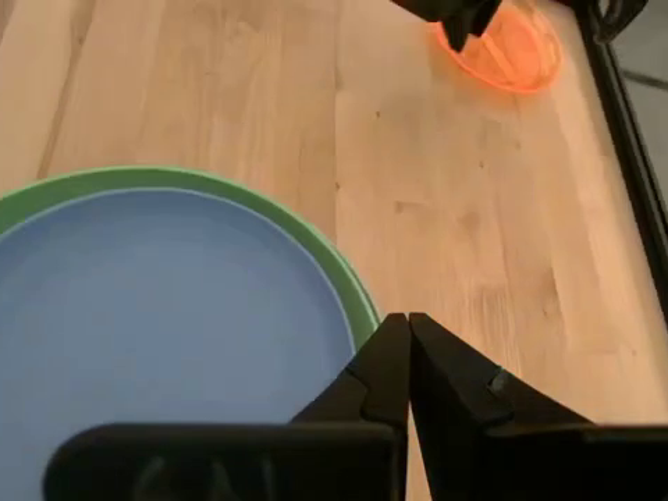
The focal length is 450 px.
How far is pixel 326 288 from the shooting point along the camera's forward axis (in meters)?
0.26

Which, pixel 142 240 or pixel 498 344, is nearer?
pixel 142 240

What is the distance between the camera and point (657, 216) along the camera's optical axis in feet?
1.29

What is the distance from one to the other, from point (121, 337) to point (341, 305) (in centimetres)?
11.8

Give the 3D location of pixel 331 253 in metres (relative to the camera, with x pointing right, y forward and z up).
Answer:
(-0.001, 0.277, -0.002)

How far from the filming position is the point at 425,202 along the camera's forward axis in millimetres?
352

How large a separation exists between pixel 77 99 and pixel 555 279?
14.83 inches

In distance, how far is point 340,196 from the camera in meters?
0.33

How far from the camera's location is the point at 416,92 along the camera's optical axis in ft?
1.30

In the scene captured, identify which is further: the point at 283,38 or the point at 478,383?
the point at 283,38

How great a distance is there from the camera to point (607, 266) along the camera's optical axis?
1.235 ft

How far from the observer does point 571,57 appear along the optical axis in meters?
0.48

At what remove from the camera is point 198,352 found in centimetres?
25.0

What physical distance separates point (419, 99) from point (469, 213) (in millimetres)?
114

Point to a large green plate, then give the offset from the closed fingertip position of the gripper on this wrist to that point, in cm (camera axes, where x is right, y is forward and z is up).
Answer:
(330,265), offset (-1.9, 16.5, 1.0)

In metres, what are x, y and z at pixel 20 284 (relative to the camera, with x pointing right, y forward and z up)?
(-0.152, 0.227, -0.017)

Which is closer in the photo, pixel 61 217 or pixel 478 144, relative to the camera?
pixel 61 217

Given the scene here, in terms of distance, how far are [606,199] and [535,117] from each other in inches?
4.05
